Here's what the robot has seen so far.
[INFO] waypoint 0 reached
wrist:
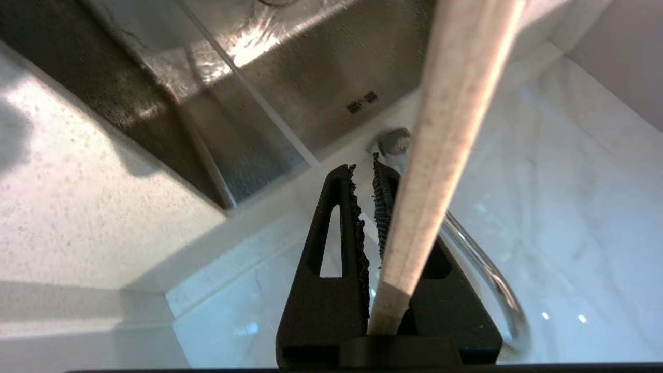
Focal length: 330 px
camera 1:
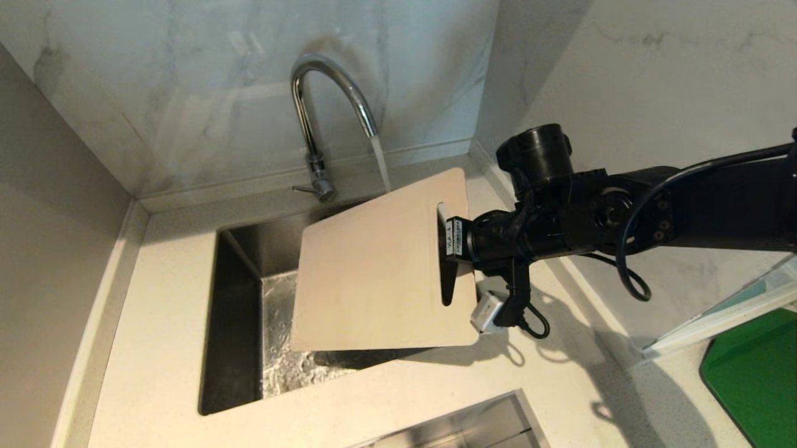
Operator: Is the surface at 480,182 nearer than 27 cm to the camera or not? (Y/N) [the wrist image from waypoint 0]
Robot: N
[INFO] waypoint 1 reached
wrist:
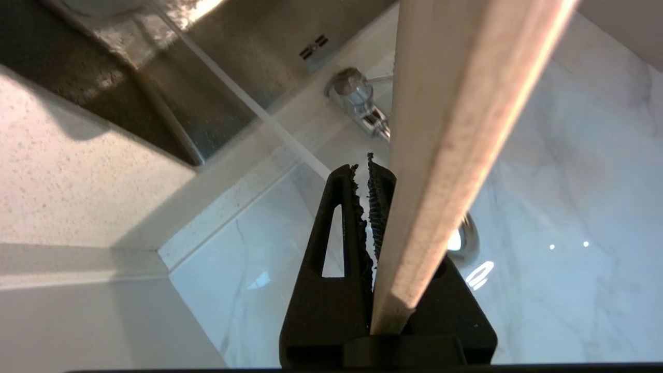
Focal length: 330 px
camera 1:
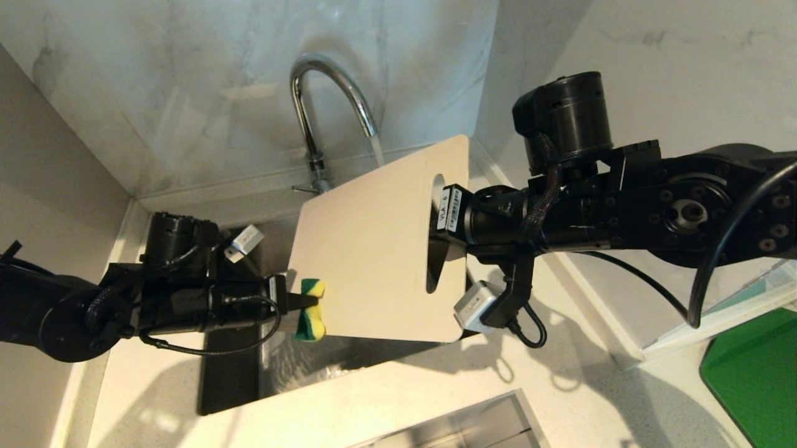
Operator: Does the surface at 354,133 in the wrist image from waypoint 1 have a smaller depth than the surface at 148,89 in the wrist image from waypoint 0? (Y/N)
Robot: N
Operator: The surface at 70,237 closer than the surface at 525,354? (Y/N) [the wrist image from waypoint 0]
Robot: Y
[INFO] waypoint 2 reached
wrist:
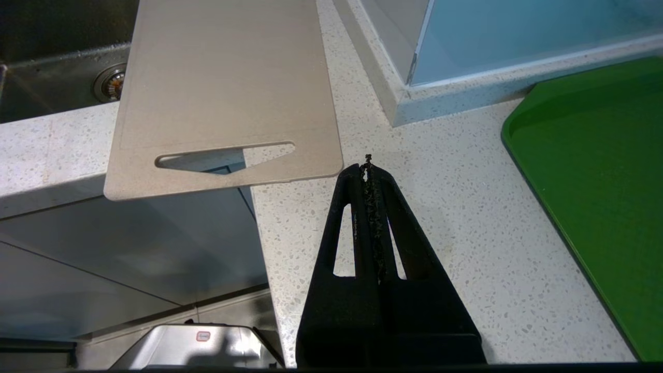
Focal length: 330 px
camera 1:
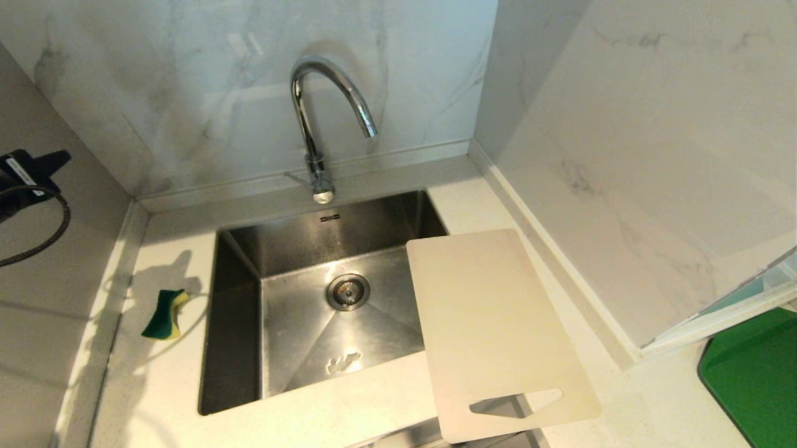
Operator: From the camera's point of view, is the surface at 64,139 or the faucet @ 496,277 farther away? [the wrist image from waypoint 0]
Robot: faucet @ 496,277
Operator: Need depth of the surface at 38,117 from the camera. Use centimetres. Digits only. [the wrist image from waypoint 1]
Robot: 26.0
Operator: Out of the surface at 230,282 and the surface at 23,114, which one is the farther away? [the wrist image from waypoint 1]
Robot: surface at 230,282
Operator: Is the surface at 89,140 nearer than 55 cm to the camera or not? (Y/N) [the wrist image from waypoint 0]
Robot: Y
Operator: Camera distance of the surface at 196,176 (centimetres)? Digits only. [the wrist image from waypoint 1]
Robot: 47.8
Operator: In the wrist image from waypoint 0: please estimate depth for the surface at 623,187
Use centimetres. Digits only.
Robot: 50.5
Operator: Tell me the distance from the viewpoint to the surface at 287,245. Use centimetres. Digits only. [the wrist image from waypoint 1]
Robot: 54.4
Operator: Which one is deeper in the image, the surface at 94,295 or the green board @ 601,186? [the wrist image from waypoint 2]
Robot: surface at 94,295
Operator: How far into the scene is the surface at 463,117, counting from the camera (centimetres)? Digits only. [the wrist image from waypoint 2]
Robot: 39.8
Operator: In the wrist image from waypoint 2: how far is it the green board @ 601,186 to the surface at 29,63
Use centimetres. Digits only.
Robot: 102.7
